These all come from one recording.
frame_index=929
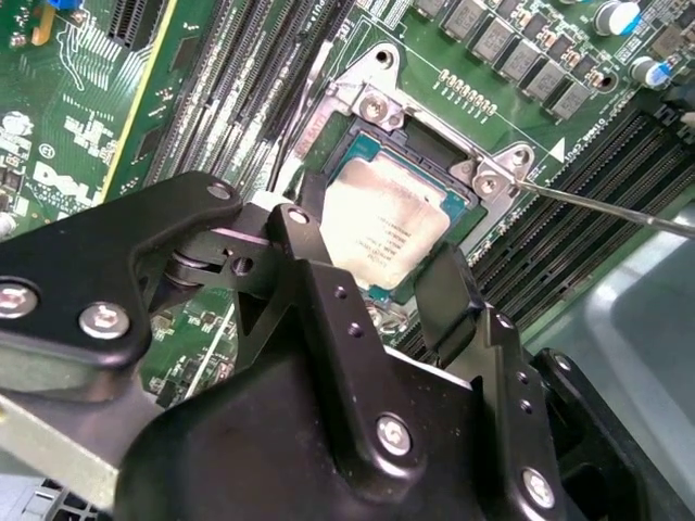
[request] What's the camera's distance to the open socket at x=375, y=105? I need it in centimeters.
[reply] 13.4 centimeters
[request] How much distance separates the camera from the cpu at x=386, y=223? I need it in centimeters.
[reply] 15.2 centimeters
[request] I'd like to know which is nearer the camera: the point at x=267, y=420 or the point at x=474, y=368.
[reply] the point at x=267, y=420
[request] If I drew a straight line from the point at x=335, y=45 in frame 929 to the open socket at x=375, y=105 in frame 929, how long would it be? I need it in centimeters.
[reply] 2.1 centimeters
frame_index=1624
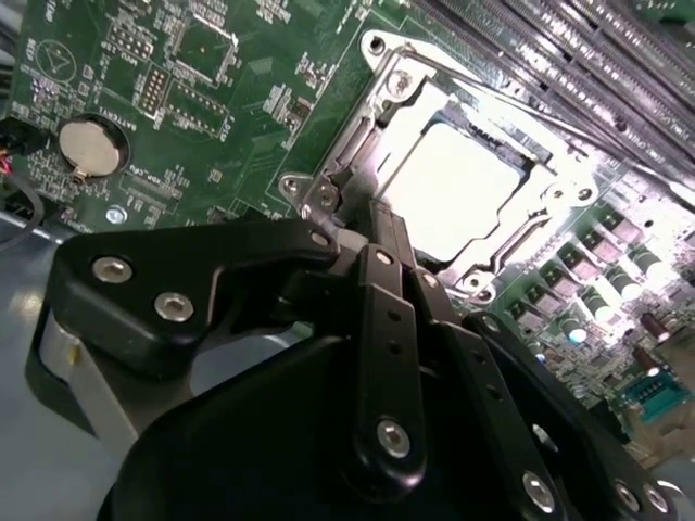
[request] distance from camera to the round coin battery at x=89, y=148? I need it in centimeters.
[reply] 14.7 centimeters
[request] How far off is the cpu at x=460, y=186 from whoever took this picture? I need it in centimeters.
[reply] 15.1 centimeters
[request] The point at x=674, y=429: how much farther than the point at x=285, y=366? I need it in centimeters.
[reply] 12.3 centimeters
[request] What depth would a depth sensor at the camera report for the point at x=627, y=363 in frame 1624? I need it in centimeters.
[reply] 20.9 centimeters
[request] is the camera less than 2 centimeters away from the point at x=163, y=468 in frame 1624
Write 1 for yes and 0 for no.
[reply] 0
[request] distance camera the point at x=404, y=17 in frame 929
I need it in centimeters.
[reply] 12.4 centimeters
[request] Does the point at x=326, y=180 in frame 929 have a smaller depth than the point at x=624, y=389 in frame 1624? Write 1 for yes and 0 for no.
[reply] 1
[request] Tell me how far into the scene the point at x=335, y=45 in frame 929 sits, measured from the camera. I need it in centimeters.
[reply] 12.8 centimeters
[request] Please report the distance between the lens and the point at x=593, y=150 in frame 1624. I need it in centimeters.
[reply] 15.1 centimeters
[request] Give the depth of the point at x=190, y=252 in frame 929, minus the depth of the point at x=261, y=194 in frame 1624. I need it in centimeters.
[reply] -6.3 centimeters
